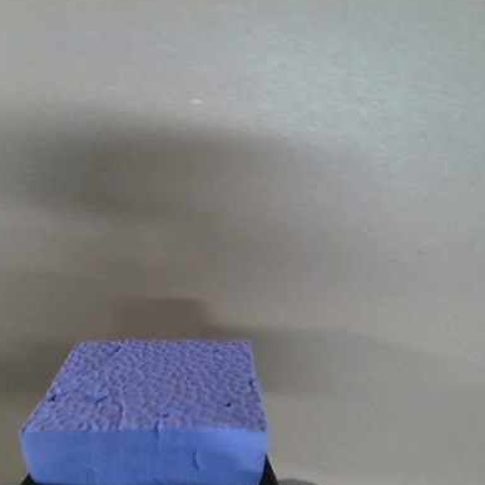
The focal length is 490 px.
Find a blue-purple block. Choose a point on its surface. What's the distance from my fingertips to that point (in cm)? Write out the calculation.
Where the fingertips would meet: at (157, 450), depth ≈ 16.4 cm
Blue-purple block: at (146, 435), depth ≈ 11.6 cm
Forward = object depth - fingertip depth = 11.6 - 16.4 = -4.8 cm
Right of the fingertips ≈ 0.0 cm
Down from the fingertips ≈ -2.1 cm
Total distance = √(forward² + right² + down²) = √((-4.8)² + 0.0² + (-2.1)²) = 5.2 cm
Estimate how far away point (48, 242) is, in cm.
21.7
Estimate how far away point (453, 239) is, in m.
0.202
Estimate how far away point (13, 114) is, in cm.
20.2
